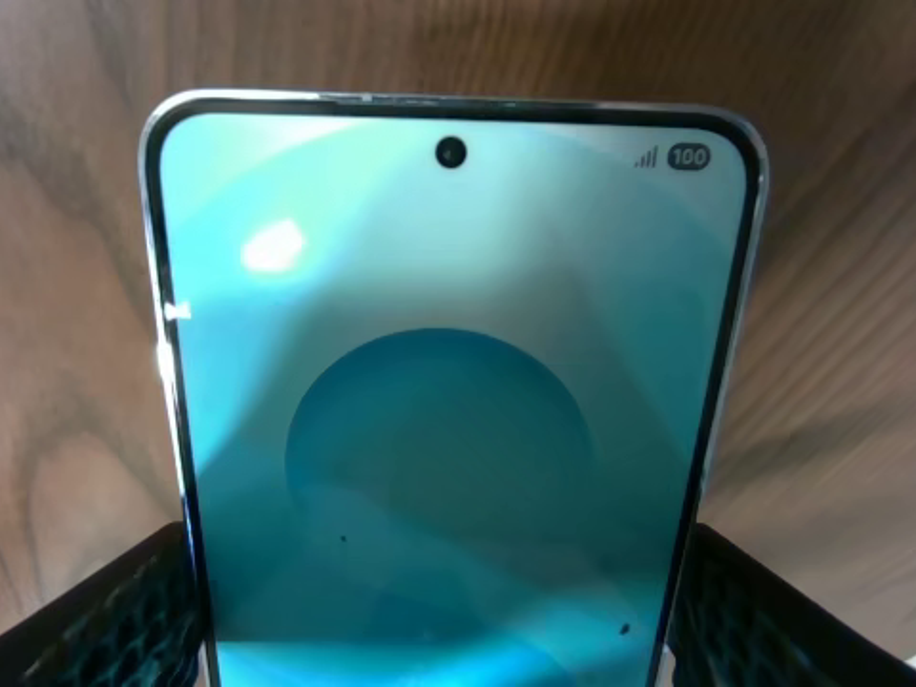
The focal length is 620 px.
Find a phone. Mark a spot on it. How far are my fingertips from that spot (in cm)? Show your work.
Where the fingertips would meet: pixel (422, 564), depth: about 9.5 cm
Phone: pixel (451, 266), depth: about 7.3 cm
Forward = object depth - fingertip depth = 7.3 - 9.5 = -2.2 cm
Right of the fingertips: about 0.4 cm
Down from the fingertips: about -4.3 cm
Straight-line distance = sqrt(forward^2 + right^2 + down^2) = sqrt((-2.2)^2 + 0.4^2 + (-4.3)^2) = 4.8 cm
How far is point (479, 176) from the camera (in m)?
0.070
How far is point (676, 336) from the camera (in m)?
0.076
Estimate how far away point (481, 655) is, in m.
0.093
